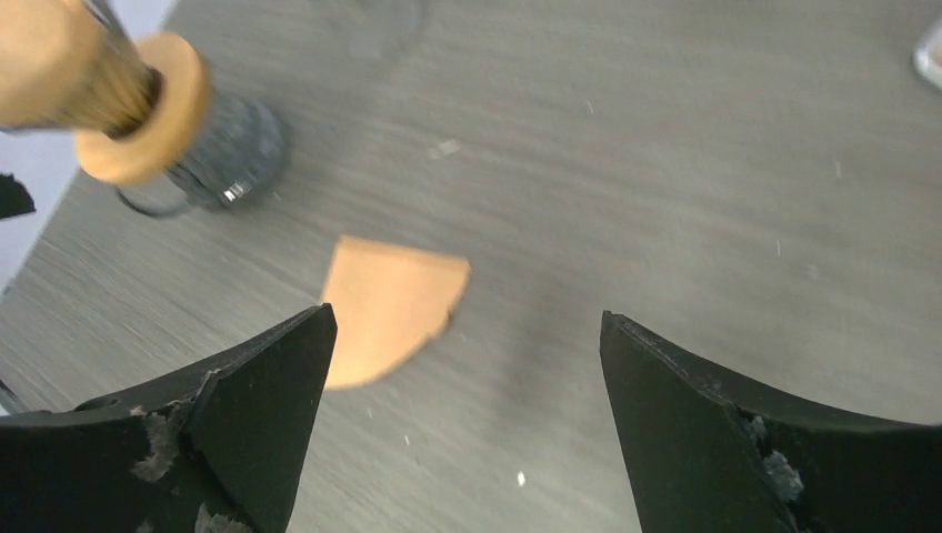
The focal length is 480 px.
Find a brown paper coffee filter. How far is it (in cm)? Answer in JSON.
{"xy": [393, 289], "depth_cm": 35.4}
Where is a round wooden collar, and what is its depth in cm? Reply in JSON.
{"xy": [126, 161], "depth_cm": 33.0}
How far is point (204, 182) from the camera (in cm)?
39.0
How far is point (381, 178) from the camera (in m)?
0.386
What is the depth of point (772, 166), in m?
0.289
